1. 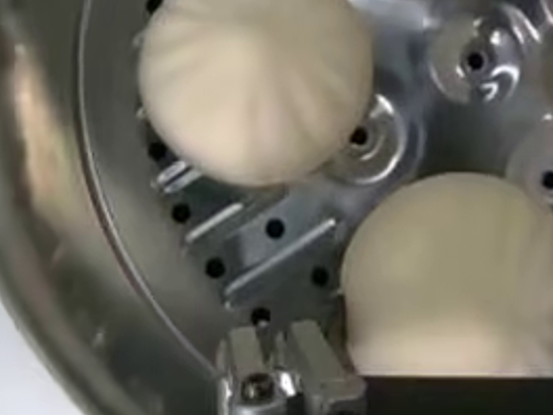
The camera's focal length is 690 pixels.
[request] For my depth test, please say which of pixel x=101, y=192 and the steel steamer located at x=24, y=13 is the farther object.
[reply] Pixel x=101, y=192
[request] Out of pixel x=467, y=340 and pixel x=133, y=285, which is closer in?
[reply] Pixel x=467, y=340
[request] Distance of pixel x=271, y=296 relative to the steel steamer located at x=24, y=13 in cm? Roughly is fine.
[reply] ~12 cm
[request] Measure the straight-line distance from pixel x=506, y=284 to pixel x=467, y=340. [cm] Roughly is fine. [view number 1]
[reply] ~2 cm
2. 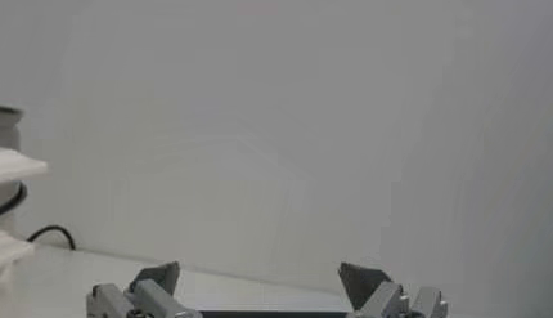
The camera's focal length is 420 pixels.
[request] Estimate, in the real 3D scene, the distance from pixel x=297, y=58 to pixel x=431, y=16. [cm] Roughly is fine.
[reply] ~16 cm
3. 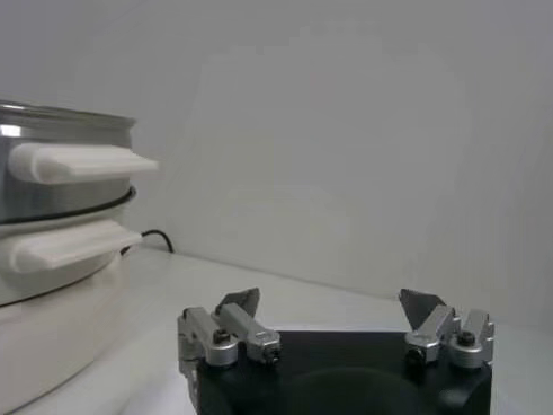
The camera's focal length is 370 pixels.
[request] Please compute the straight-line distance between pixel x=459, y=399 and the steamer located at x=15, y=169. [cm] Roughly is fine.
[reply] ~27 cm
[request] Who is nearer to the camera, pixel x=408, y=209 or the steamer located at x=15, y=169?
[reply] The steamer located at x=15, y=169
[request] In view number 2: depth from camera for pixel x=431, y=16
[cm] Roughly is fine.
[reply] ~50 cm
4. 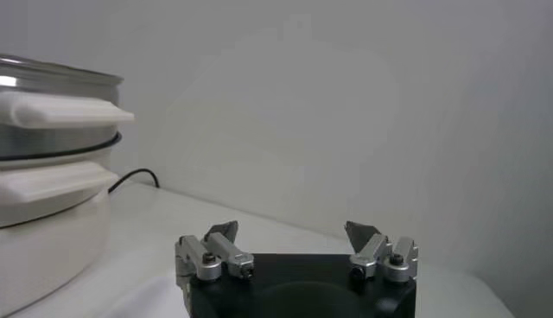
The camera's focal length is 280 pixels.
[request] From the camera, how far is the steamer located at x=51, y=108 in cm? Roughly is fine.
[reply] ~20 cm
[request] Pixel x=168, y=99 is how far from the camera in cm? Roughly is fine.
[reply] ~58 cm
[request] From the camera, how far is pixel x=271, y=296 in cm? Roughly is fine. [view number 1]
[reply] ~25 cm
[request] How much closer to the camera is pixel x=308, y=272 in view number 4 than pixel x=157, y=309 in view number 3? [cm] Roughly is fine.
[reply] 31 cm
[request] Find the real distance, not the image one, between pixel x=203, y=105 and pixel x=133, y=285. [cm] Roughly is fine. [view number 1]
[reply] ~7 cm
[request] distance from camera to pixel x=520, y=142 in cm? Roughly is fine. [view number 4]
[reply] ~43 cm
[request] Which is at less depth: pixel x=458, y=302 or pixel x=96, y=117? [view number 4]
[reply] Pixel x=96, y=117
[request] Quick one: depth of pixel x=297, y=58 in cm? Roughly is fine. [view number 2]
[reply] ~53 cm
